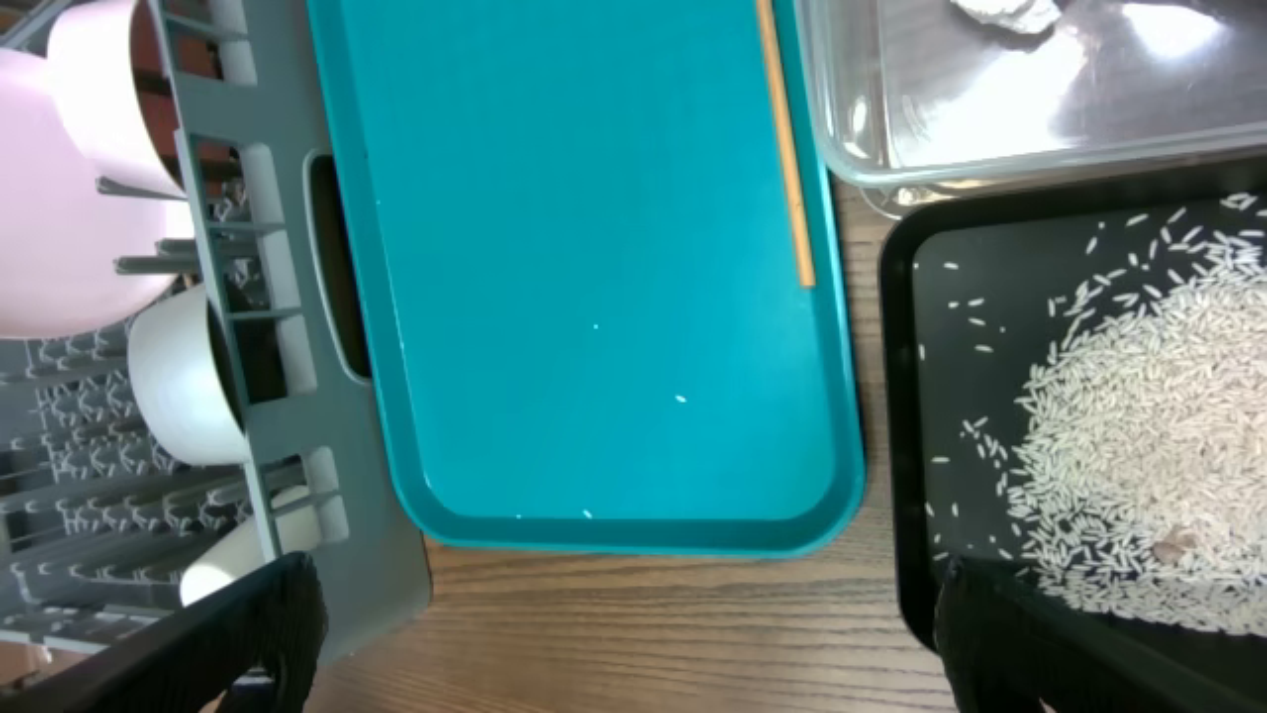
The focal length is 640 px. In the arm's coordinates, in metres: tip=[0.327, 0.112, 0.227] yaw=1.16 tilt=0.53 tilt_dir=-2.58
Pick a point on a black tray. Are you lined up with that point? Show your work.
Black tray: pixel (1014, 236)
Where the gripper would land: (840, 370)
Gap right in the picture ≈ 0.065 m
Gap up in the picture ≈ 0.059 m
Picture right, in the arm's axes = (cos(yaw), sin(yaw)) = (cos(1.16), sin(1.16)) = (0.399, 0.917)
Picture up, in the arm's axes = (-sin(yaw), cos(yaw)) = (-0.917, 0.399)
Move = gap right × picture right + gap up × picture up = 0.065 × (0.399, 0.917) + 0.059 × (-0.917, 0.399) = (-0.028, 0.083) m
Target = tip + move = (0.327, 0.112) + (-0.028, 0.083) = (0.299, 0.195) m
Length of the move = √((-0.028)² + 0.083²) = 0.088 m
Lined up (within 0.02 m)? 0.088 ≥ 0.02, so no
